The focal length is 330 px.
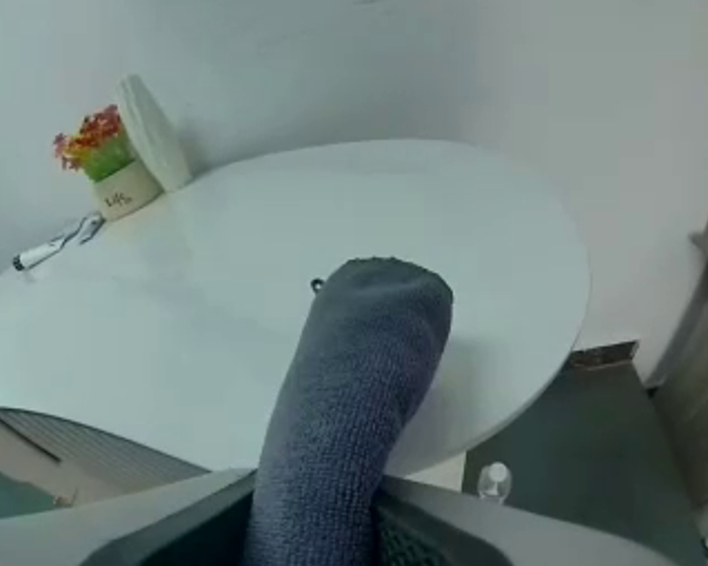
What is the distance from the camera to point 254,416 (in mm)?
147

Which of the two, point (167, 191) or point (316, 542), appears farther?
point (167, 191)

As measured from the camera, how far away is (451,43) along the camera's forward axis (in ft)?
1.496

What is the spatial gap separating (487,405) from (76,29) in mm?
803

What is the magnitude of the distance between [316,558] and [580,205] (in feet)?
2.368

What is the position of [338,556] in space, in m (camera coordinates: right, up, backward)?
(-0.002, -0.067, -0.068)

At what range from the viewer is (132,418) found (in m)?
0.158

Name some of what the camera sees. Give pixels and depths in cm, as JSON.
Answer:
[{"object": "tabletop", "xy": [258, 302], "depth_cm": 21.9}, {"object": "cloth", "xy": [334, 484], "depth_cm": 7.6}]

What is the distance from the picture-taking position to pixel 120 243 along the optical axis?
41.8cm

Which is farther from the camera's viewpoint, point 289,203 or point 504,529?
point 289,203

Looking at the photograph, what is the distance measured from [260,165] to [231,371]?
1.351 feet

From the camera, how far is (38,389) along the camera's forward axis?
0.200 m

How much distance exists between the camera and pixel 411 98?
1.677 ft

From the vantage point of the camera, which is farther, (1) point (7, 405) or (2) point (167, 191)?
(2) point (167, 191)

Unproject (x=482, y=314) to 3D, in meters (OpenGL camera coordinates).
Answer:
(0.066, -0.015, -0.168)

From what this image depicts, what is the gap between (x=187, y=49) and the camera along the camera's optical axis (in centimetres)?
46.1

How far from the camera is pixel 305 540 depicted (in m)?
0.068

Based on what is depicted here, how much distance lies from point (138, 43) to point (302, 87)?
0.303 meters
